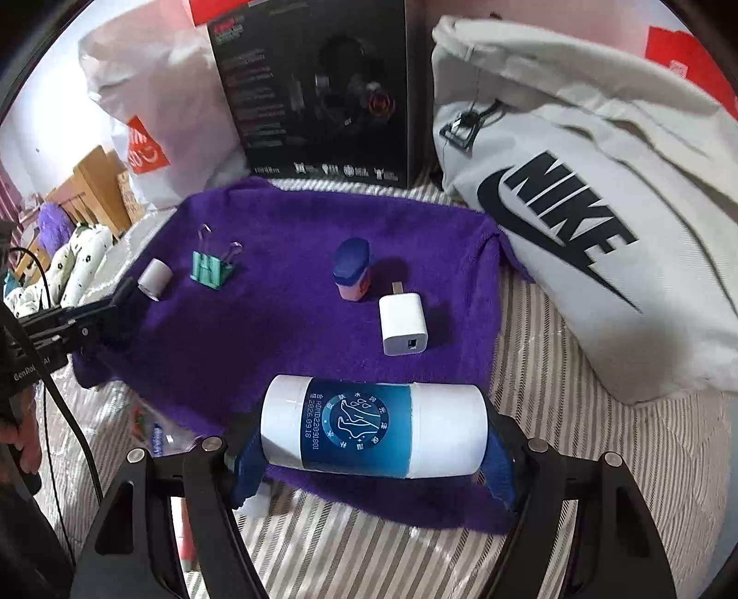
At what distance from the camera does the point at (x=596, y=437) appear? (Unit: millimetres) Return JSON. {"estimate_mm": 136}
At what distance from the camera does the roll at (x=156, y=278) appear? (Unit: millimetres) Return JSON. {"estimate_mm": 209}
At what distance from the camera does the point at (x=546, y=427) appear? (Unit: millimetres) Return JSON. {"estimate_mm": 147}
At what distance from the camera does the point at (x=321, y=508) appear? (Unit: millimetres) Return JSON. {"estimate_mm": 133}
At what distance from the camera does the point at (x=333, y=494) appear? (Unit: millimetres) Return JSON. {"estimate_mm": 109}
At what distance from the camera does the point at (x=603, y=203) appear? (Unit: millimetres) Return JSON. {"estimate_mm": 112}
